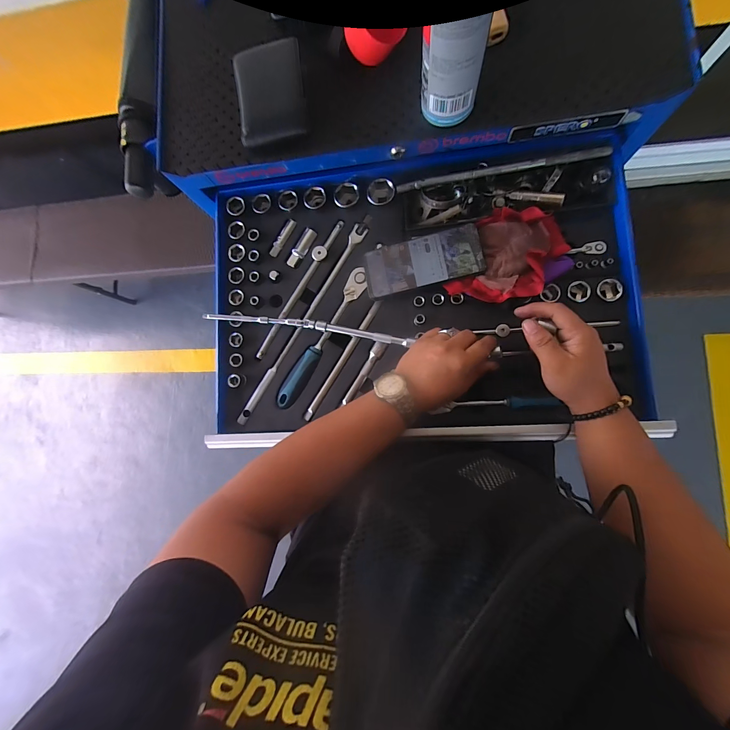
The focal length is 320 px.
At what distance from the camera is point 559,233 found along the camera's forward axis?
43.1 cm

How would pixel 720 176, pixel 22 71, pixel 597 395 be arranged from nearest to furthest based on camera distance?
pixel 597 395, pixel 22 71, pixel 720 176

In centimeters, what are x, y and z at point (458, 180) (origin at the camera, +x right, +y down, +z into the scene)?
(13.2, -26.1, 44.8)

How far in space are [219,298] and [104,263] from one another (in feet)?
3.68

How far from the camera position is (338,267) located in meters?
0.48

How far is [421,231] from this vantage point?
0.47 metres

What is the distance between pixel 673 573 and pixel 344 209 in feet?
1.87

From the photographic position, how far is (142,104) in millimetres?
497

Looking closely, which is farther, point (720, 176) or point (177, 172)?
point (720, 176)

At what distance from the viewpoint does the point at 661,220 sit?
1237 millimetres

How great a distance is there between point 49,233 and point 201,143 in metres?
1.11

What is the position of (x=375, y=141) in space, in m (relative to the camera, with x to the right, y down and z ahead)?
(0.013, -0.286, 0.405)

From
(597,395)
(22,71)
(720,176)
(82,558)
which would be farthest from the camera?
(82,558)

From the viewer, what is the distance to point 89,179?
1.27 m

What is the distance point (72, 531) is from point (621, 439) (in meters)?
2.17

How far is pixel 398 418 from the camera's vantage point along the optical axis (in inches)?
14.96

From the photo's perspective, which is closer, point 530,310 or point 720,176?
point 530,310

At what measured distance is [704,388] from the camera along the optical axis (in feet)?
3.67

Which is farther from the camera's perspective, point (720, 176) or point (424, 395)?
point (720, 176)

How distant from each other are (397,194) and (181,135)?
1.017ft

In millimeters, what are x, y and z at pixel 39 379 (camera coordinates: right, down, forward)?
(-1616, 73, 1570)

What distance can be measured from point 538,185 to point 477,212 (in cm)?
9.3

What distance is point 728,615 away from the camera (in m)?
0.26
